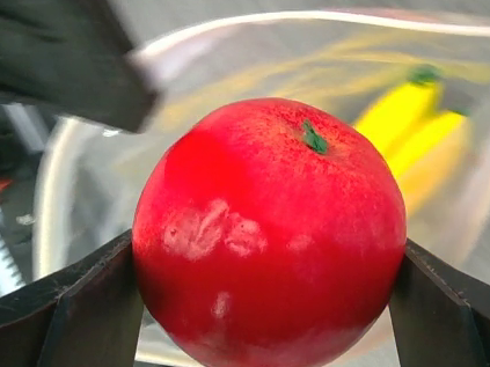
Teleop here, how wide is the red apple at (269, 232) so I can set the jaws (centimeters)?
Best guess: 7.2 centimeters.
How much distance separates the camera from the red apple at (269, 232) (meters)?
Depth: 0.099 meters.
